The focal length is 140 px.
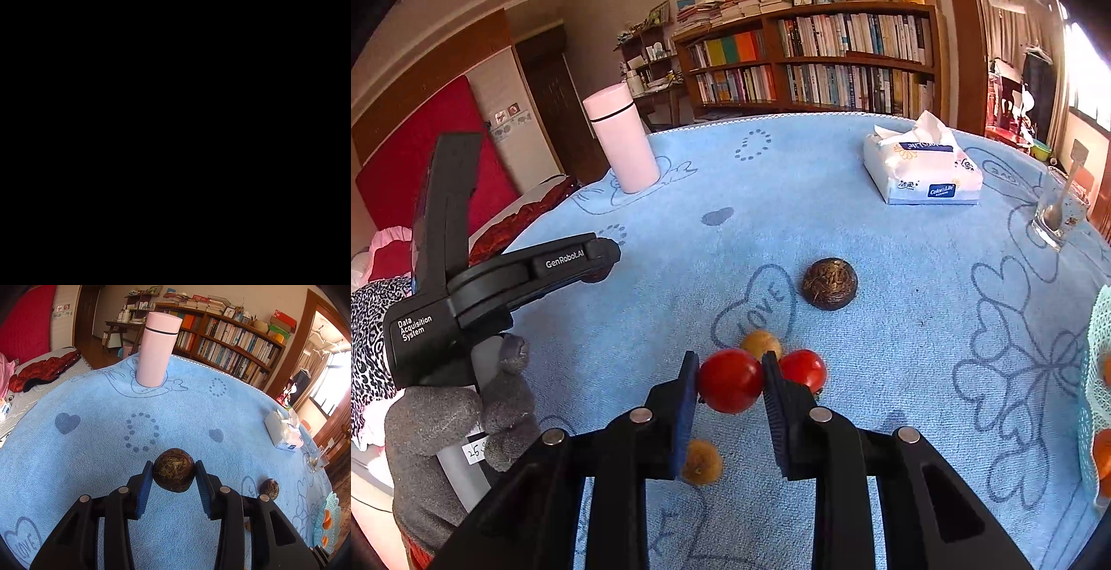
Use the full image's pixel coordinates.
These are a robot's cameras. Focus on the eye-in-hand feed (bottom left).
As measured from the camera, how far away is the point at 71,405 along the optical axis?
0.14 metres

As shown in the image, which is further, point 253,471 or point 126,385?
point 126,385

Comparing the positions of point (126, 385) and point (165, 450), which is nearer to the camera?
point (165, 450)

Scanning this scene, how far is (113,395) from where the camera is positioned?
205 millimetres

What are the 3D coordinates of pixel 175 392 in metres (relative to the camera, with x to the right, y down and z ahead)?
(0.003, -0.083, 0.289)

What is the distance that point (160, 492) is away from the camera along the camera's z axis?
14.2cm

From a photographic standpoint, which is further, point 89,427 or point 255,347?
point 255,347

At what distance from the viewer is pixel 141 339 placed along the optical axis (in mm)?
1579

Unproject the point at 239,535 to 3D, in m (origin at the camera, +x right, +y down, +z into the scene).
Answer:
(0.029, 0.046, 0.040)

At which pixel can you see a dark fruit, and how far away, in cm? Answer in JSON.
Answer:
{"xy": [174, 473], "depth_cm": 11.2}

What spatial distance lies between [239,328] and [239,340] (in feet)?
0.43

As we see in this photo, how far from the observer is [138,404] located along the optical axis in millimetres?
217

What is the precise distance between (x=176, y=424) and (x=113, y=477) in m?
0.13

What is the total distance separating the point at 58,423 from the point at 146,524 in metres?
0.15

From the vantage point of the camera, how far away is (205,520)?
0.13 metres

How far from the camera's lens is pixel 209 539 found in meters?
0.12

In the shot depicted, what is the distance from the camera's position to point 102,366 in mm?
1759

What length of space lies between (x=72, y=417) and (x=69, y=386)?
3.27 inches
